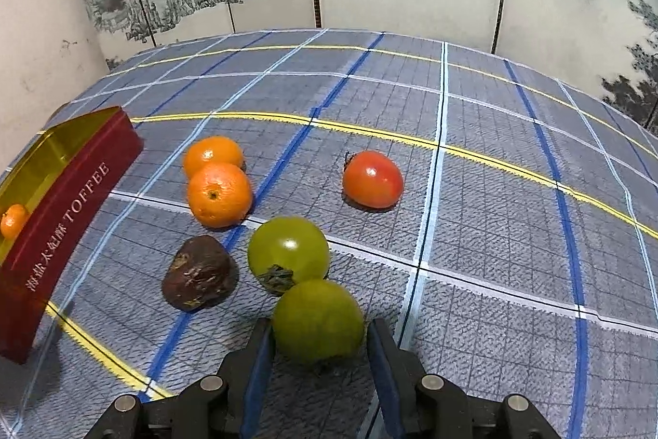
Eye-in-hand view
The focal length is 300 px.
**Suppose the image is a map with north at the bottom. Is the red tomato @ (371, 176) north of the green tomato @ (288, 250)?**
No

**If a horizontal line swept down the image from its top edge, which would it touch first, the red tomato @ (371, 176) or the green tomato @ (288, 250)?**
The red tomato

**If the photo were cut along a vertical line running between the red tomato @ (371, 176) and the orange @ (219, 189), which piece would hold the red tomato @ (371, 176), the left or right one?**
Right

